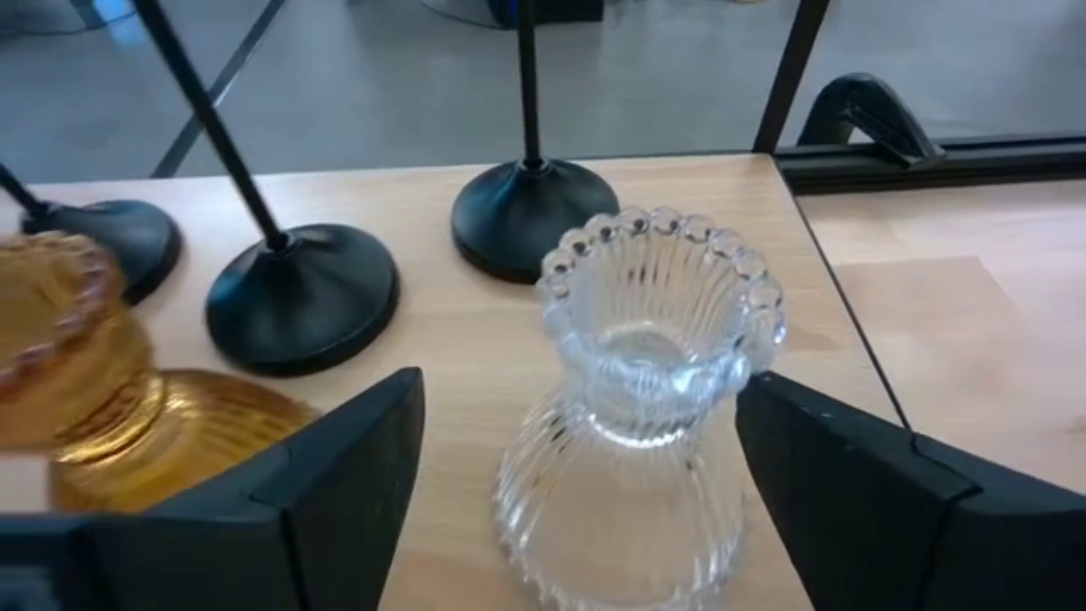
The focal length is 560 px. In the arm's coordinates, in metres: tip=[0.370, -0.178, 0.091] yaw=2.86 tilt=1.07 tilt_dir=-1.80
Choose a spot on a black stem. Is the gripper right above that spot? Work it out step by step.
Black stem: pixel (274, 243)
Going straight down, the gripper lands at: (591, 399)
Offset right in the picture: about -0.104 m
Offset up in the picture: about 0.081 m
Picture right, in the arm's axes = (cos(yaw), sin(yaw)) = (cos(2.86), sin(2.86)) = (-0.961, 0.278)
Picture up, in the arm's axes = (-sin(yaw), cos(yaw)) = (-0.278, -0.961)
Move = offset right * picture right + offset up * picture up = -0.104 * (-0.961, 0.278) + 0.081 * (-0.278, -0.961) = (0.077, -0.107) m
New position = tip + move = (0.370, -0.178) + (0.077, -0.107) = (0.447, -0.285) m
Length of the move = sqrt(0.077^2 + (-0.107)^2) = 0.132 m
Lined up (within 0.02 m)? 0.132 >= 0.02, so no
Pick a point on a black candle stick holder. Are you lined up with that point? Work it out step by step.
Black candle stick holder: pixel (537, 196)
Going straight down, the gripper lands at: (591, 399)
Offset right in the picture: about -0.016 m
Offset up in the picture: about 0.124 m
Picture right, in the arm's axes = (cos(yaw), sin(yaw)) = (cos(2.86), sin(2.86)) = (-0.961, 0.278)
Picture up, in the arm's axes = (-sin(yaw), cos(yaw)) = (-0.278, -0.961)
Move = offset right * picture right + offset up * picture up = -0.016 * (-0.961, 0.278) + 0.124 * (-0.278, -0.961) = (-0.019, -0.124) m
New position = tip + move = (0.370, -0.178) + (-0.019, -0.124) = (0.351, -0.302) m
Length of the move = sqrt((-0.019)^2 + (-0.124)^2) = 0.125 m
Lined up (within 0.02 m)? 0.125 >= 0.02, so no
